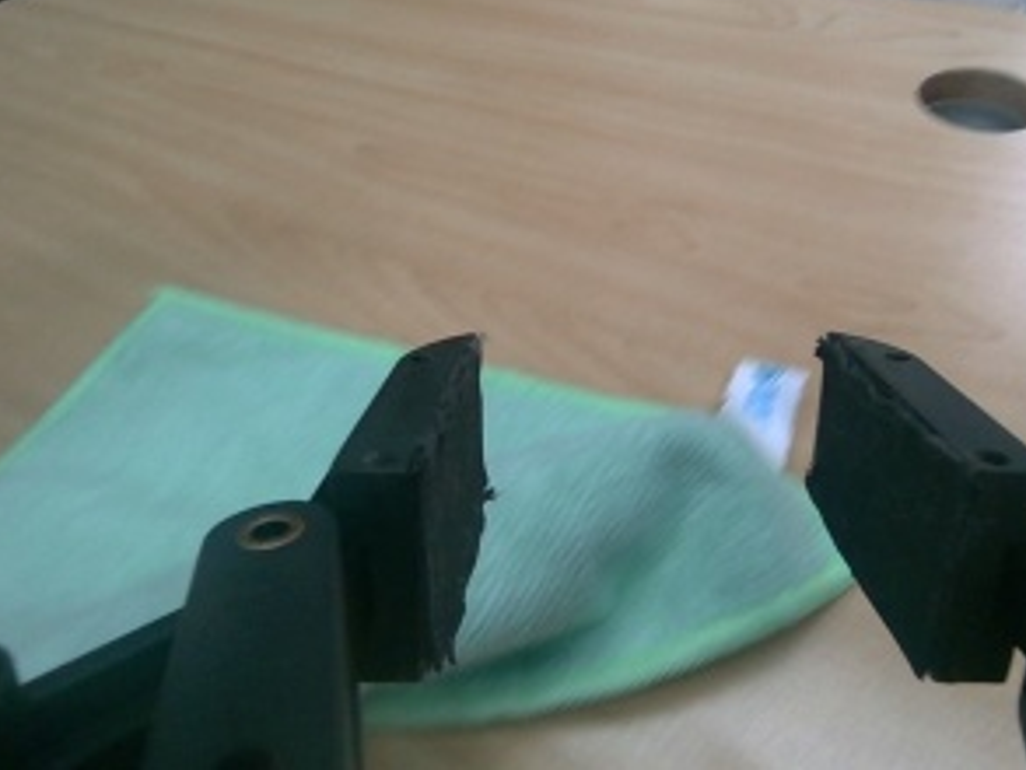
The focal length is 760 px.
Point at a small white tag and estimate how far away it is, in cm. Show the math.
Pixel: (761, 397)
Endpoints: (725, 402), (793, 419)
Size in pixels = √((793 - 725)² + (419 - 402)²) = 70 px
Physical size ≈ 2.0 cm
Distance = focal length · physical size / size in pixels = 760 · 2.0 / 70 = 21.7 cm
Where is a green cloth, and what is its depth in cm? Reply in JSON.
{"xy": [656, 554], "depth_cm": 17.5}
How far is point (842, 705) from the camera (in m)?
0.164
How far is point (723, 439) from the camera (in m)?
0.183
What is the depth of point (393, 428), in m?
0.080
